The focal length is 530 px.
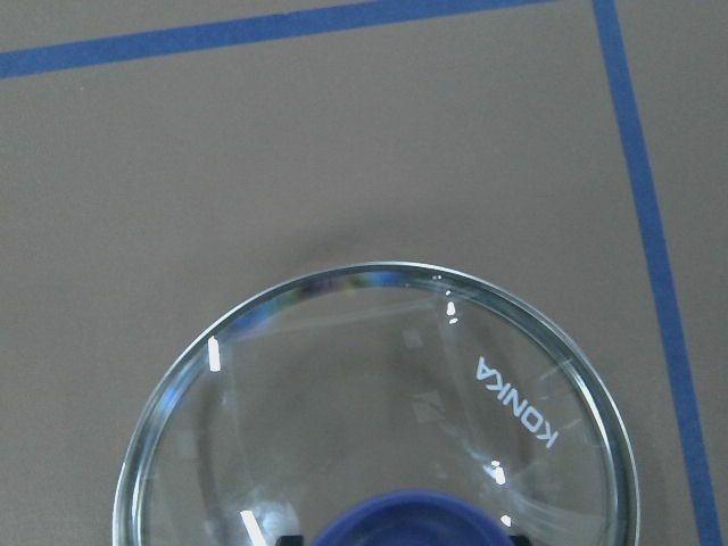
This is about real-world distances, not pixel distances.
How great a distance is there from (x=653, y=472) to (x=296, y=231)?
17.7 centimetres

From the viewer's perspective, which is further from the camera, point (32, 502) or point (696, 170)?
point (696, 170)

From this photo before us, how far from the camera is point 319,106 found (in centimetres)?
21.0

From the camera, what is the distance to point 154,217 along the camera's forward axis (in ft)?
0.667

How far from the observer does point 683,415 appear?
0.722ft

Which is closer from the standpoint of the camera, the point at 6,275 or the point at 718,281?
the point at 6,275

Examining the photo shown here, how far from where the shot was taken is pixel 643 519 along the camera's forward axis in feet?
0.713

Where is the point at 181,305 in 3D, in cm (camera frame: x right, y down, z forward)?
(-7.0, 1.2, 20.3)

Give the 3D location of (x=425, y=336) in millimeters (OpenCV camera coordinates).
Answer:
(24, 24, 204)

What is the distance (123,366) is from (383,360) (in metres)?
0.099

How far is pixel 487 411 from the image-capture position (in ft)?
0.670

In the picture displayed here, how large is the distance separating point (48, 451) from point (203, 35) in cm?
17.0

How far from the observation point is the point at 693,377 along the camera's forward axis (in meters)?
0.221

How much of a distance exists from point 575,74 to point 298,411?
0.177 meters

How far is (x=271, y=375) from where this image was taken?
0.201 m

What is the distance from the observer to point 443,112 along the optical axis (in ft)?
0.704

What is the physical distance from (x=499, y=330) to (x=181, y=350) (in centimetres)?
12.3

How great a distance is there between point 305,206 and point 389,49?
0.237 ft

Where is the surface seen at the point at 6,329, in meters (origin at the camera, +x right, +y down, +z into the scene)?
(-0.134, 0.020, 0.198)

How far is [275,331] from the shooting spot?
7.94 inches
